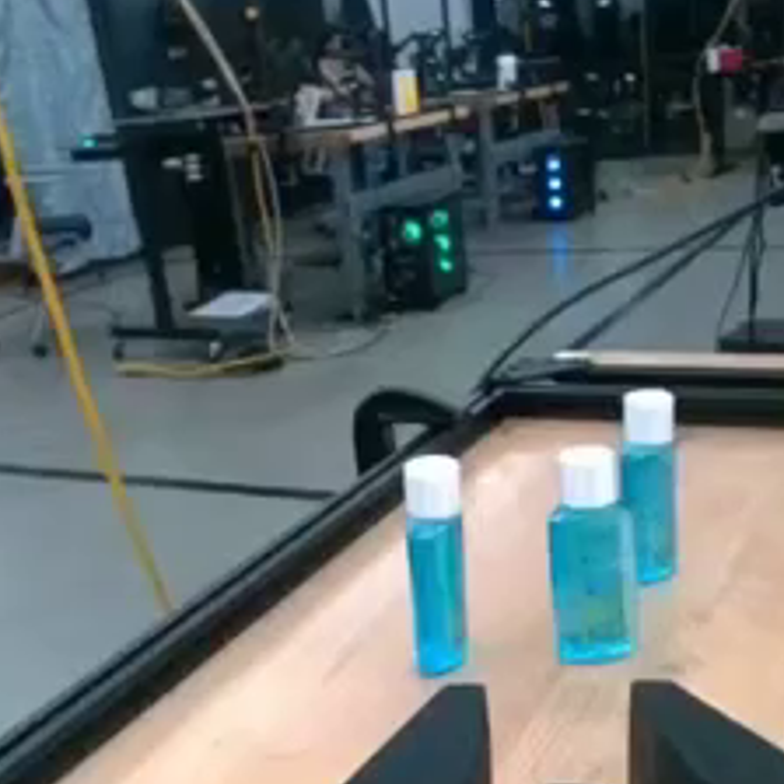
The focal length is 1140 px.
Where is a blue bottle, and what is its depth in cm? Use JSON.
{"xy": [593, 551], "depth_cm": 45.8}
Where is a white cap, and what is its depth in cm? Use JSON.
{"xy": [586, 460], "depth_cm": 45.2}
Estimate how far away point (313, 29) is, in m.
4.984
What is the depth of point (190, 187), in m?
4.808
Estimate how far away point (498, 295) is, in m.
5.065
